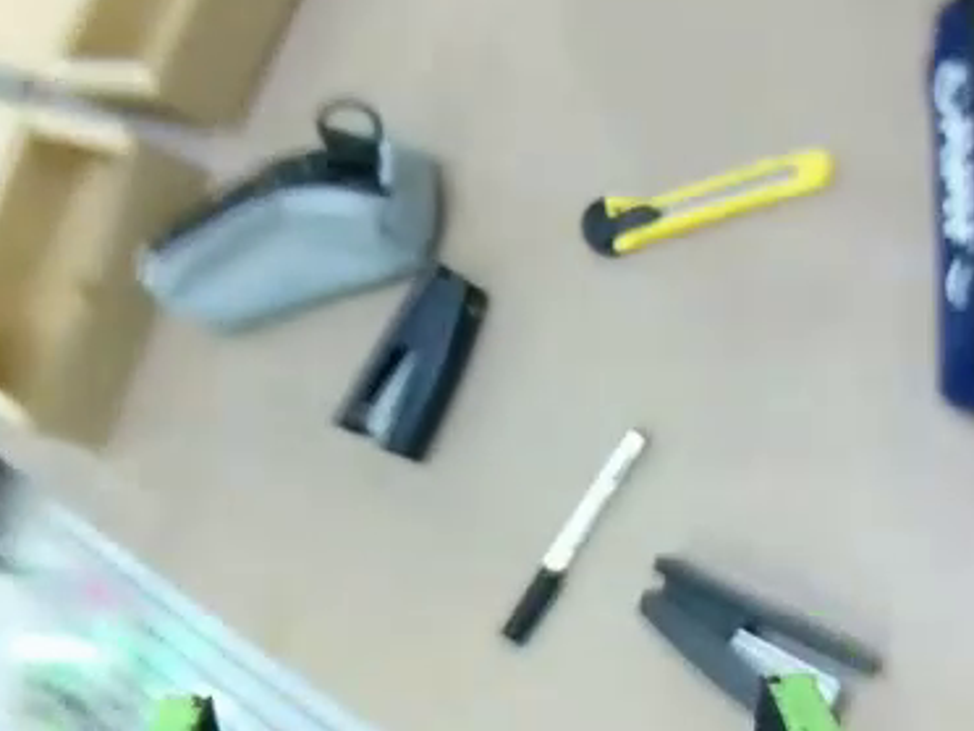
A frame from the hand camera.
* **the stapler @ (394,407) width, estimated (millimetres):** 56
* **the stapler @ (394,407) distance from lens (millimetres):** 575
* **the stapler @ (394,407) longest dimension (millimetres):** 110
